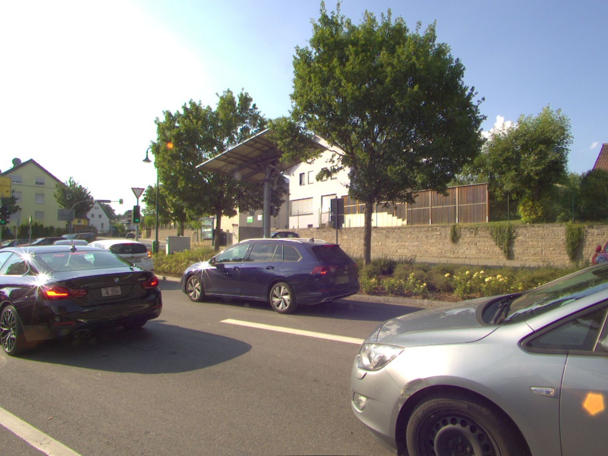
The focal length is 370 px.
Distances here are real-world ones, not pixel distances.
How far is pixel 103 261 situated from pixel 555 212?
23.0 meters

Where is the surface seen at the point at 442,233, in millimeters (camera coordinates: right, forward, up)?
(8935, 23713, -352)

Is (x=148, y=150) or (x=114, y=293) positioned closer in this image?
(x=114, y=293)

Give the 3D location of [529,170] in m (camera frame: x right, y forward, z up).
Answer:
(11.24, 18.16, 2.78)

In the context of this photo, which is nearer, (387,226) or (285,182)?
(285,182)

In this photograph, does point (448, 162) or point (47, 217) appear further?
point (47, 217)

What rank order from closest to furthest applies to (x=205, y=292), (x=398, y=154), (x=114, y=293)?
(x=114, y=293), (x=205, y=292), (x=398, y=154)

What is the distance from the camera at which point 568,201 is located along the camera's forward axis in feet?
63.8

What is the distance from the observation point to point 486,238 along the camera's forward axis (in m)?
21.4

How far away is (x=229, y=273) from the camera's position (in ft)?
27.1

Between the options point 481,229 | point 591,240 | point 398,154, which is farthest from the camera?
point 481,229

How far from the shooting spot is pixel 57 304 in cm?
469

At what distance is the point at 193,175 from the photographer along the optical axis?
16539mm

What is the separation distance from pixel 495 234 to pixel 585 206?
14.7 ft

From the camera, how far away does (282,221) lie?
58696 millimetres

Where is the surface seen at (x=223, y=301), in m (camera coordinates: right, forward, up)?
(-1.90, 8.90, -1.68)

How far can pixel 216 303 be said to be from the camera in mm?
8781

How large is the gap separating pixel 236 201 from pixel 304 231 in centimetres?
1513

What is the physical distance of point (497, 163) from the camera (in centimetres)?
1974

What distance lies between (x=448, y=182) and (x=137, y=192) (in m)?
21.2

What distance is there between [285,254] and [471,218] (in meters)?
20.6

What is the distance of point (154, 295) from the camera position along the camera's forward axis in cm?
568

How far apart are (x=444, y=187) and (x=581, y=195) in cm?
1222
